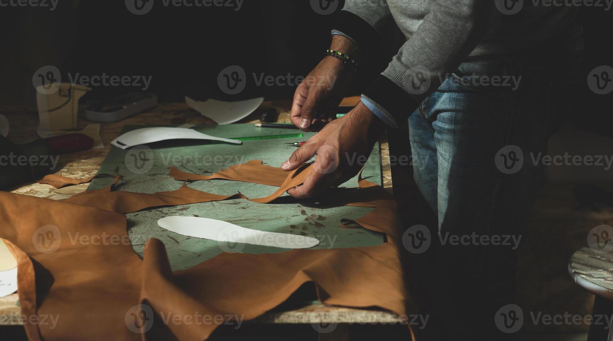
Roughly how far is the leather scrap at (65, 180) from the white insole template at (233, 233) in the actual scene? 43.5 cm.
Check whether the width of the sweater cuff at (390, 100) is under 4 cm. Write 1 for yes and 0 for no. 0
Actual length of the white insole template at (233, 233), please. 24.9 cm.
